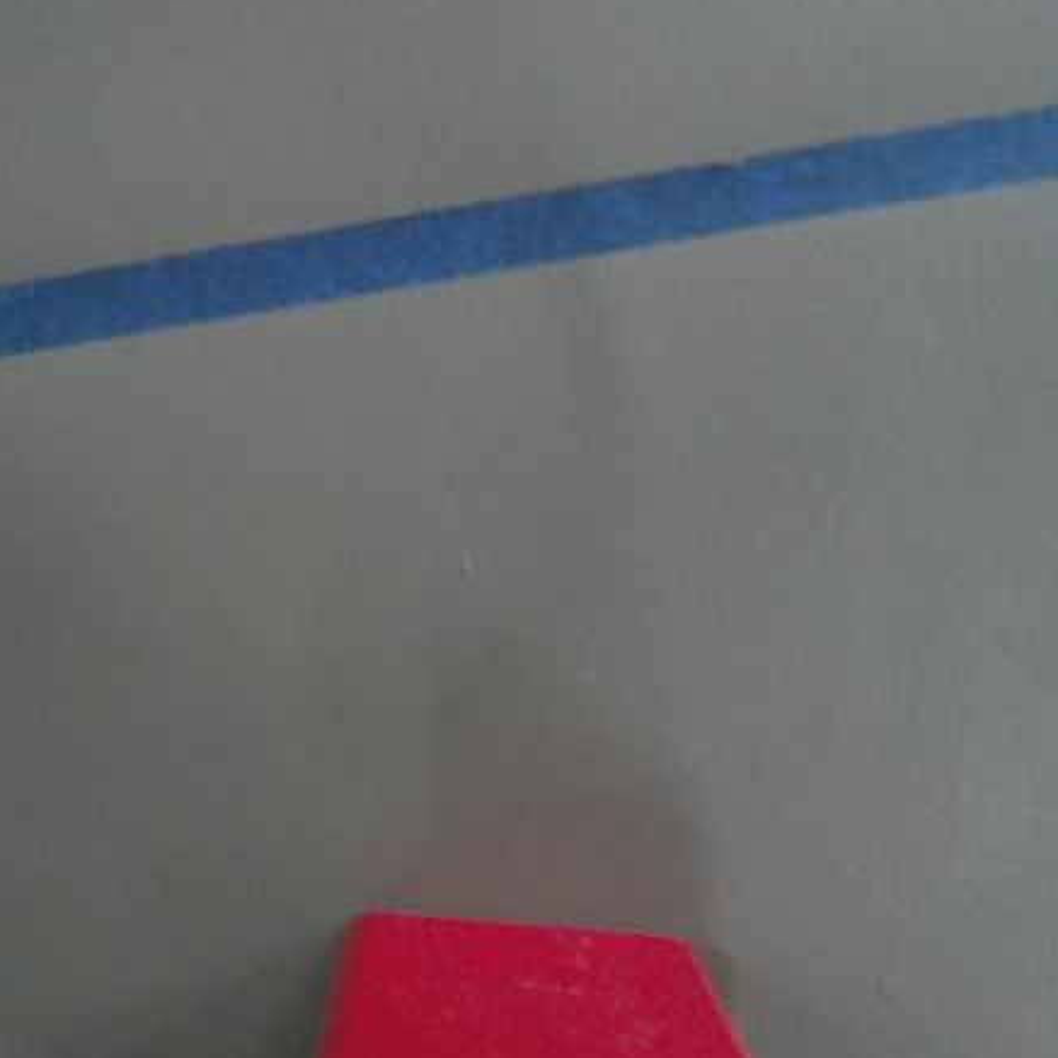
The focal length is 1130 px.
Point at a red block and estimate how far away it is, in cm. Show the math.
Pixel: (456, 1015)
Edges: (330, 1012), (720, 1012)
Apparent size = 720 - 330 = 390 px
True size ~ 4.9 cm
Distance = focal length * true size / apparent size = 1130 * 4.9 / 390 = 14.2 cm
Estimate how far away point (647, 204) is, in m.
0.161
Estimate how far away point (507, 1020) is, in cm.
13.5
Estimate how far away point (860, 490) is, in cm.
16.3
